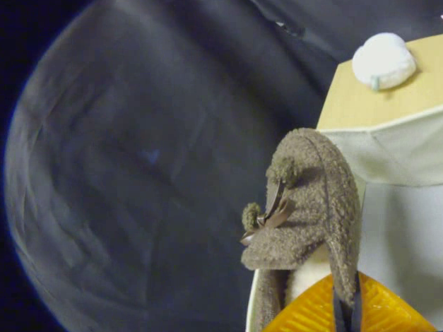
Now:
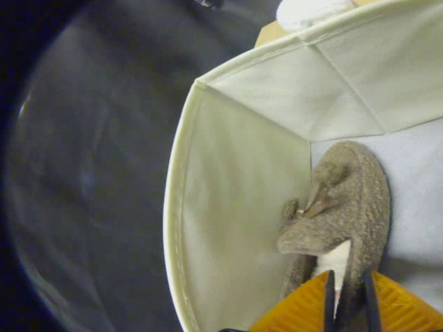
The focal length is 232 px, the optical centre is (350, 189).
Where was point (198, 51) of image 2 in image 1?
[284, 77]
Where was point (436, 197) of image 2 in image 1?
out of view
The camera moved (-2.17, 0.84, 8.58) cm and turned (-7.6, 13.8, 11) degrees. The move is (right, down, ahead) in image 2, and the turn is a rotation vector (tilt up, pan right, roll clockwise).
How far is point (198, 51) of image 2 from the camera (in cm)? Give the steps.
Match in image 1: (284, 77)
Lens distortion: too large to triangulate
Depth by eye ~ 38.0 cm
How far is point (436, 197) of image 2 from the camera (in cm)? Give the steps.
Match in image 1: out of view, so can't triangulate
Depth by eye ~ 20.0 cm
